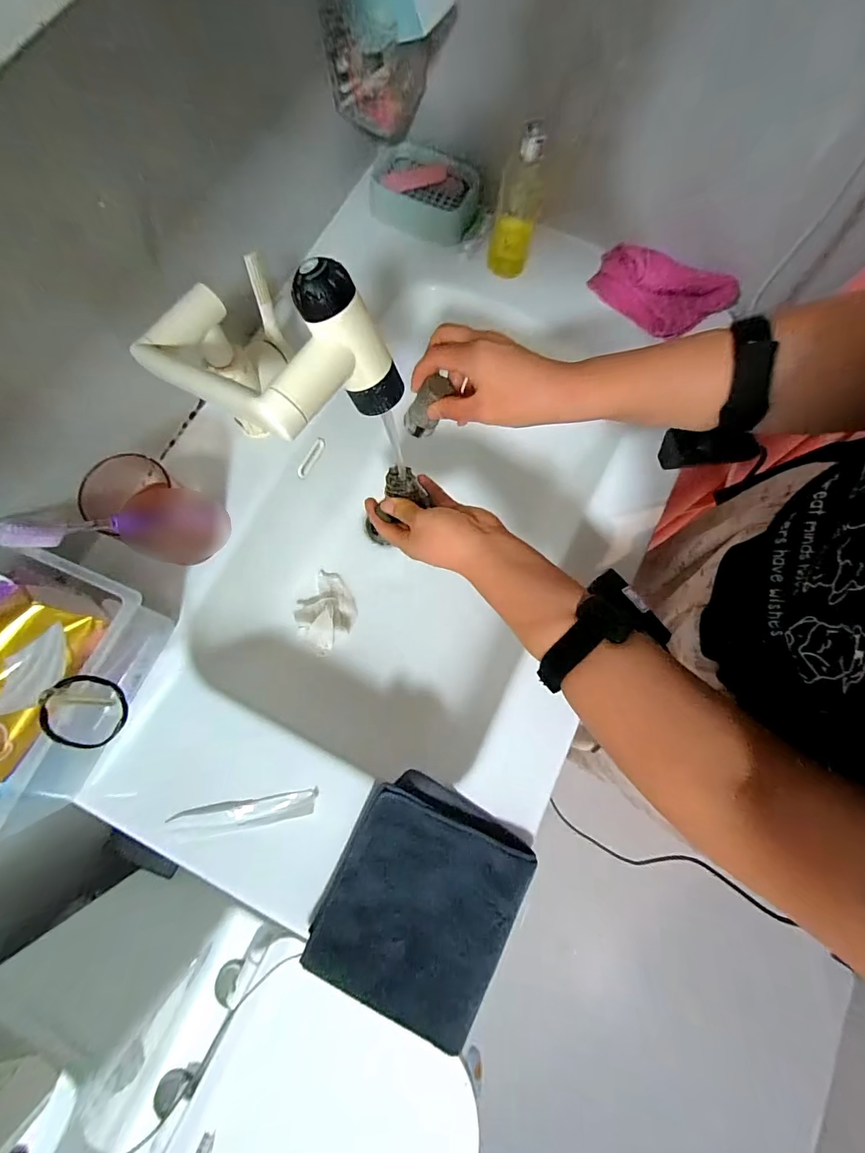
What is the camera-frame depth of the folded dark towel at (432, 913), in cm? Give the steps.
Edges: (472, 804), (373, 1011)
True span across the line of sight ≈ 19.3 cm
Span in pixels = √((472 − 373)² + (1011 − 804)²) = 229 px
Focal length ≈ 430 px
Distance from the camera = focal length × true span / span in pixels = 430 × 19.3 / 229 = 36.2 cm
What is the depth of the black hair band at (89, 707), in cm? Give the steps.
Edges: (37, 712), (128, 712)
True span across the line of sight ≈ 6.6 cm
Span in pixels = 128 − 37 = 91 px
Distance from the camera = focal length × true span / span in pixels = 430 × 6.6 / 91 = 31.2 cm
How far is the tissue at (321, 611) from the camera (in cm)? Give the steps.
Edges: (347, 585), (305, 641)
True span across the line of sight ≈ 8.7 cm
Span in pixels = √((347 − 305)² + (641 − 585)²) = 70 px
Distance from the camera = focal length × true span / span in pixels = 430 × 8.7 / 70 = 53.4 cm
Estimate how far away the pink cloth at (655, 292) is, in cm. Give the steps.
Edges: (600, 261), (735, 305)
True span across the line of sight ≈ 16.9 cm
Span in pixels = √((735 − 600)² + (305 − 261)²) = 142 px
Distance from the camera = focal length × true span / span in pixels = 430 × 16.9 / 142 = 51.2 cm
